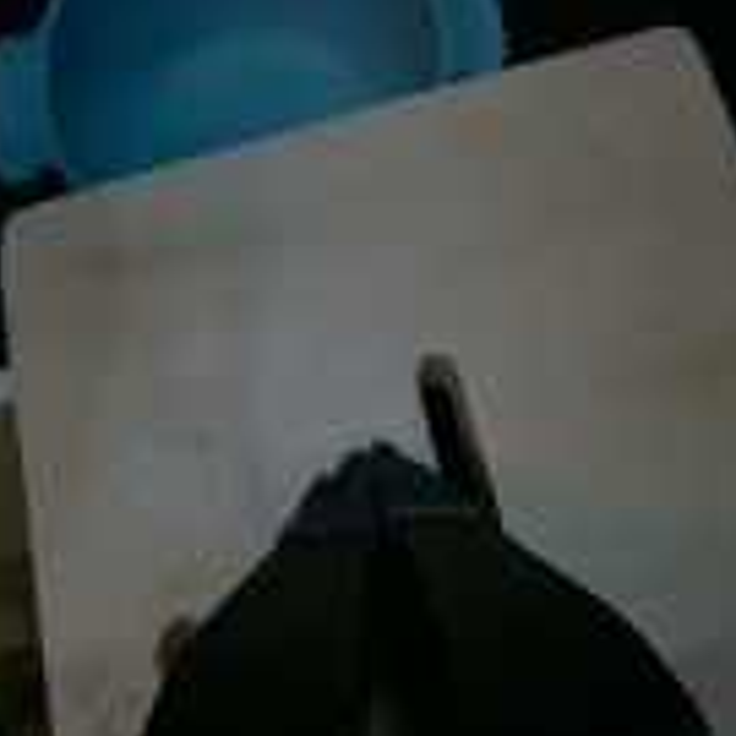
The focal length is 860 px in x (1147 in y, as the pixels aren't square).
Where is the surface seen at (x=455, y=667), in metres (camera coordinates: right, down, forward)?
(0.009, 0.023, 0.085)

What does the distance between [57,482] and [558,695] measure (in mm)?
89

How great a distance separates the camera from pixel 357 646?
8.9 cm

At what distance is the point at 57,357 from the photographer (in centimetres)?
14.2

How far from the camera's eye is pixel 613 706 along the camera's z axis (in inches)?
3.07

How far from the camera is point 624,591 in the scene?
0.464 feet

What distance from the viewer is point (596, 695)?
7.9 cm

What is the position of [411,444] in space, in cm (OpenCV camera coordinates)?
(0.7, 1.0, 14.4)

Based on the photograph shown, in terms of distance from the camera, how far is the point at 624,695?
79 millimetres

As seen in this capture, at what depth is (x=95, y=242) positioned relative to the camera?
0.15m

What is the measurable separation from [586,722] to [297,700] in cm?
2.7

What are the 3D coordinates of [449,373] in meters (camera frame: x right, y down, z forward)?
(0.014, 0.001, 0.150)

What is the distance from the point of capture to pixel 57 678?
0.13m

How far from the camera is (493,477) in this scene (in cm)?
14.4
